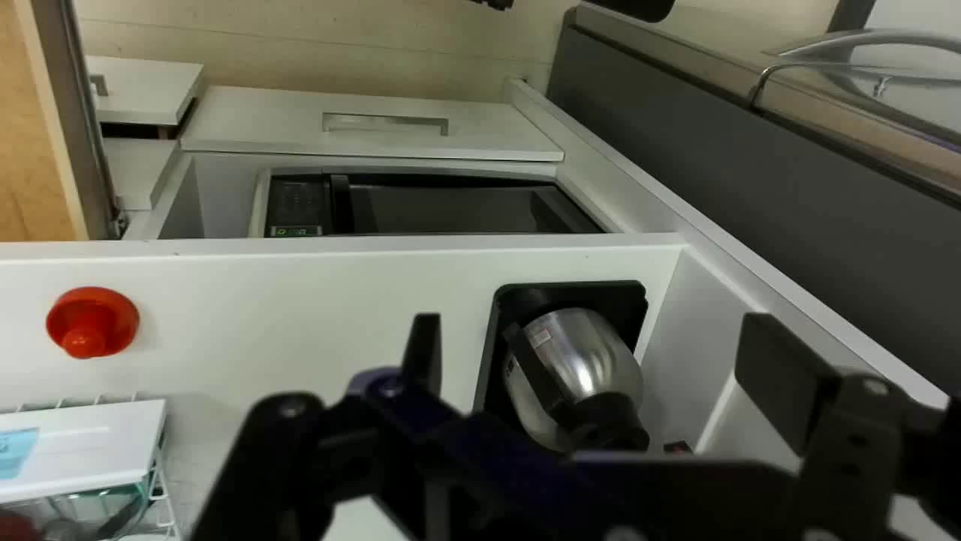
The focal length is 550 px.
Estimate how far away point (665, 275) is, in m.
0.784
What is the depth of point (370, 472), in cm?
11.6
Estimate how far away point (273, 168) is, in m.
0.946
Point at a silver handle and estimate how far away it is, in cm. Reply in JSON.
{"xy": [338, 121], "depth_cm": 107.1}
